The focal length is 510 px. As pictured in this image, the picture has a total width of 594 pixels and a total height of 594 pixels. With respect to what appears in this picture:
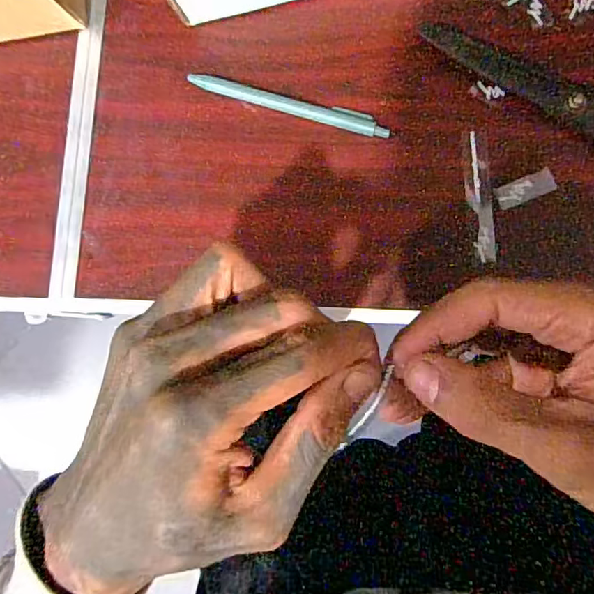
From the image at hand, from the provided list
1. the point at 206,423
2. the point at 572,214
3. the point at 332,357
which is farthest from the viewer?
the point at 572,214

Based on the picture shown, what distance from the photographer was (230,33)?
0.349m

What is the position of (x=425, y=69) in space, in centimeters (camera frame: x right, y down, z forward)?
(9.0, -15.9, 33.4)

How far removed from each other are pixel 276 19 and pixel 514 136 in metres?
0.185

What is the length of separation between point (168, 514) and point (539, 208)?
0.895 feet

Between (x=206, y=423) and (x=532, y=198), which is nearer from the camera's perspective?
(x=206, y=423)

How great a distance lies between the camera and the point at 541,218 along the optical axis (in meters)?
0.318

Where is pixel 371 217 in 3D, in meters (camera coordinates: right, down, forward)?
(0.051, -0.055, 0.340)

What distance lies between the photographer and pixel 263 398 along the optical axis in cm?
18.0

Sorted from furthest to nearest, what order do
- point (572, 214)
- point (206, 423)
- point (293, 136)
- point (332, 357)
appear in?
1. point (293, 136)
2. point (572, 214)
3. point (332, 357)
4. point (206, 423)

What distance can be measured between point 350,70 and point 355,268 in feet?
0.457

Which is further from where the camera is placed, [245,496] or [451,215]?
[451,215]

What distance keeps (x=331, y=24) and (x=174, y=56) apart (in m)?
0.114

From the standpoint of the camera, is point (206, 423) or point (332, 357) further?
point (332, 357)

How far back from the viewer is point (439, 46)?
1.091 feet

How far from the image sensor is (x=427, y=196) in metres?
0.337

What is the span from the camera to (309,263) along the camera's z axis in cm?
33.9

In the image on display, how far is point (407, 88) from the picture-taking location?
336 millimetres

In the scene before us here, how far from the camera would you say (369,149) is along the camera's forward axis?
0.339 metres

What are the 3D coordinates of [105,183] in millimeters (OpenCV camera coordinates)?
(-132, -81, 364)

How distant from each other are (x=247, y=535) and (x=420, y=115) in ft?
0.894

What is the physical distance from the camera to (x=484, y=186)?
12.93 inches

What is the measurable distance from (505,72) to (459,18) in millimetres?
51
